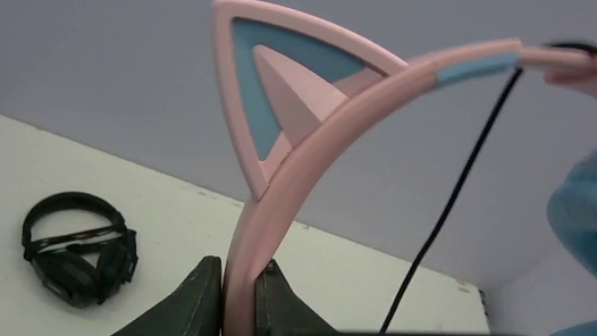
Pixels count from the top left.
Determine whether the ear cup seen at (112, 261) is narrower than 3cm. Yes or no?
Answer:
no
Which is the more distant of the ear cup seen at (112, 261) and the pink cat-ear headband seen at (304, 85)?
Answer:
the ear cup
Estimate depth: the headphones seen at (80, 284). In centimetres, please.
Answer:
61cm
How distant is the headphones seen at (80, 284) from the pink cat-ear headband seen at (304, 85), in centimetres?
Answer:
58cm
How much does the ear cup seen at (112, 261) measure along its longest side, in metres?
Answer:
0.08m
